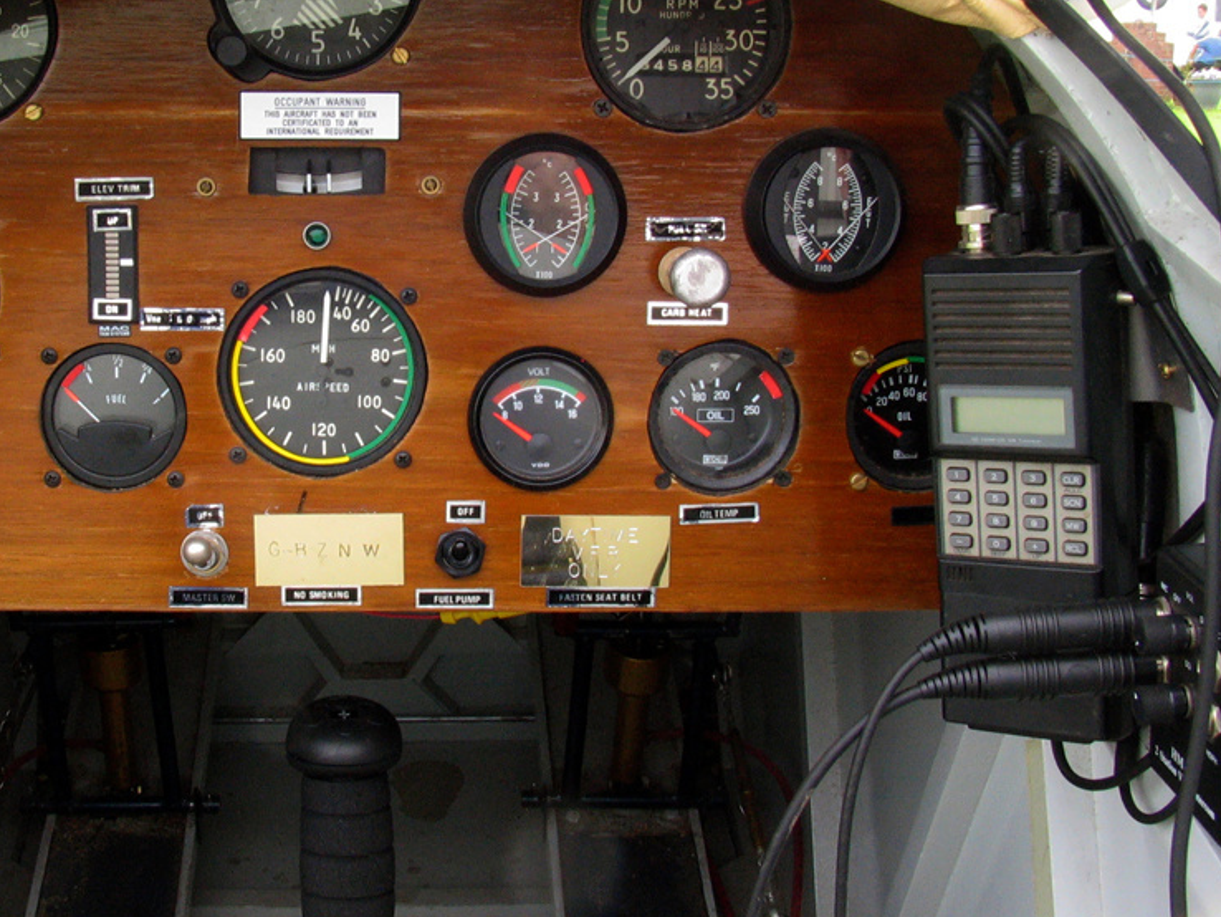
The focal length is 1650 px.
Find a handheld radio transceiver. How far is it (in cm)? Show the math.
Position in the image: (1033, 456)
Edges: (1019, 257), (1048, 737)
Apparent span = √((1048 - 1019)² + (737 - 257)²) = 481 px
Real span ≈ 16.5 cm
Depth = focal length × real span / apparent span = 1650 × 16.5 / 481 = 56.6 cm
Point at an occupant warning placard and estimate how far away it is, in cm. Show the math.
Position in the image: (321, 116)
Edges: (242, 113), (399, 116)
Apparent span = √((399 - 242)² + (116 - 113)²) = 157 px
Real span ≈ 6.5 cm
Depth = focal length × real span / apparent span = 1650 × 6.5 / 157 = 68.3 cm
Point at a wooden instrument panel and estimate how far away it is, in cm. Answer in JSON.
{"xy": [222, 255], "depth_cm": 69.7}
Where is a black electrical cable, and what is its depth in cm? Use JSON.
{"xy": [1211, 513], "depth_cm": 49.2}
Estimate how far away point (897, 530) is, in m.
0.700
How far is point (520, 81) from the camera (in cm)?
68.8
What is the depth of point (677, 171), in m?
0.695
